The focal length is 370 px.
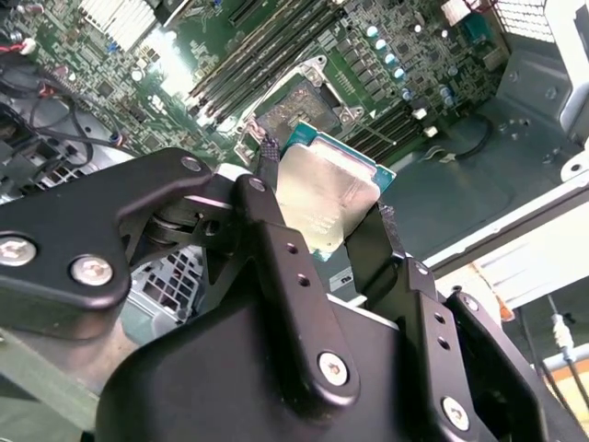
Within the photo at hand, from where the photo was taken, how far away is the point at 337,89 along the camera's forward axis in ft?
1.04

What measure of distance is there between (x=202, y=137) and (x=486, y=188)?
0.798 ft

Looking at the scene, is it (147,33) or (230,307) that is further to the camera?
(147,33)

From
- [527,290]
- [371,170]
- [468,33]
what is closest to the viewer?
[371,170]

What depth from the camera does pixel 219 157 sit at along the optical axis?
35.4cm

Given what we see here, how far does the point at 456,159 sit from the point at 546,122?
0.09 meters

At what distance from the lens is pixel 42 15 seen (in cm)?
29.0

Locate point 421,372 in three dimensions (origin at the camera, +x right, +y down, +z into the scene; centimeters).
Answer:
(2.7, 3.2, 7.5)

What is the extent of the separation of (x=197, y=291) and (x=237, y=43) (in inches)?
10.26

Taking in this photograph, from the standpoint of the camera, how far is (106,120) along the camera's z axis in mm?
336

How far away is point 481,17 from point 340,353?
1.000ft

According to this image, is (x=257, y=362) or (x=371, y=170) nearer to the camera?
(x=257, y=362)

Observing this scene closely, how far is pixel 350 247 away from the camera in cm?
15.6

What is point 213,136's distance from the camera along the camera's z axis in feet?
1.12

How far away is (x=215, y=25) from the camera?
0.956 ft

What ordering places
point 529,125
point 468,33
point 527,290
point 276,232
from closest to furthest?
point 276,232, point 529,125, point 468,33, point 527,290

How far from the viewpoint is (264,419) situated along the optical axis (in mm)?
56

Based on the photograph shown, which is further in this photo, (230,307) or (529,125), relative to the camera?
(529,125)

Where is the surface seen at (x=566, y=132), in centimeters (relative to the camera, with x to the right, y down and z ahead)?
(15.0, -4.8, 19.8)

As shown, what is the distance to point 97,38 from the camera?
29.8 centimetres

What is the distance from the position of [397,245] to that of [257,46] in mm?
231

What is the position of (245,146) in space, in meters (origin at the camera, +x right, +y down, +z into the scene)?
(-0.045, -0.069, 0.347)

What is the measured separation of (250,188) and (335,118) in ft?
0.79
